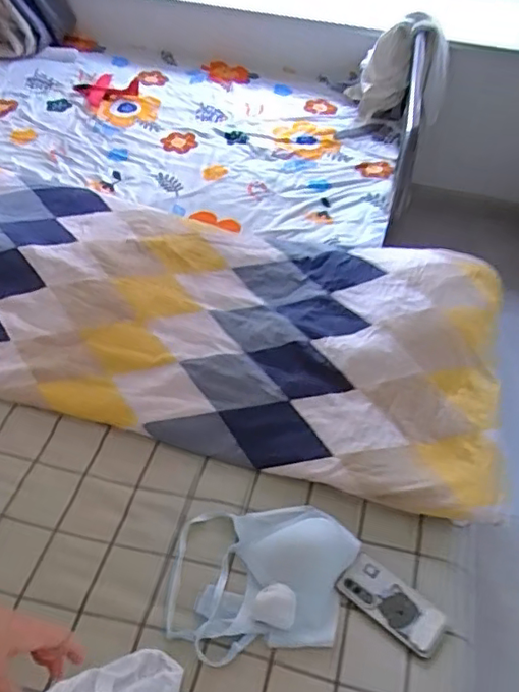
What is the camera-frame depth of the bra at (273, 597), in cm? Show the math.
Opposite edges: (174, 552), (360, 552)
Physical size parallel to the image plane ≈ 28.9 cm
Size in pixels = 360 - 174 = 186 px
Focal length ≈ 580 px
Distance from the camera = focal length * physical size / size in pixels = 580 * 28.9 / 186 = 90.1 cm
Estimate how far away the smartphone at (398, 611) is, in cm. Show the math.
Opposite edges: (347, 568), (440, 642)
Physical size parallel to the image plane ≈ 18.2 cm
Size in pixels = sqrt((440 - 347)^2 + (642 - 568)^2) = 119 px
Distance from the camera = focal length * physical size / size in pixels = 580 * 18.2 / 119 = 88.7 cm
